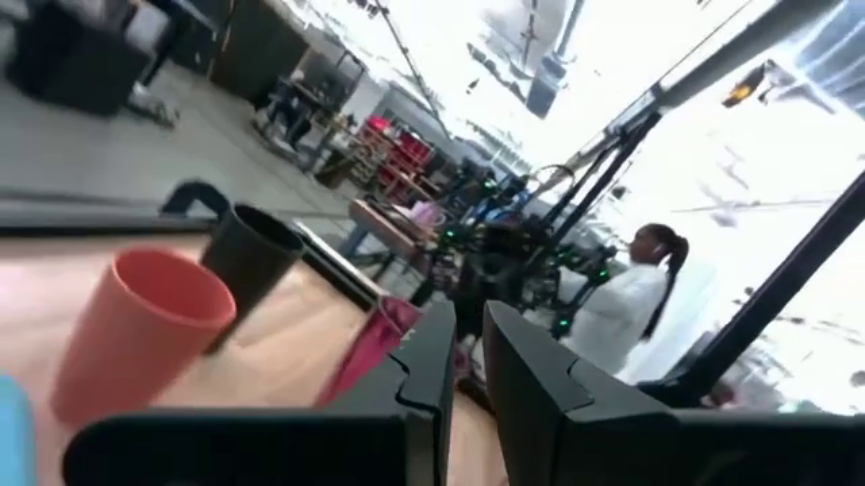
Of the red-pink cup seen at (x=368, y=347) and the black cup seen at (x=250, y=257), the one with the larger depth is the black cup.
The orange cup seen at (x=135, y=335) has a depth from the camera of ten inches.
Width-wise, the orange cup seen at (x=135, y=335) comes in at three inches.
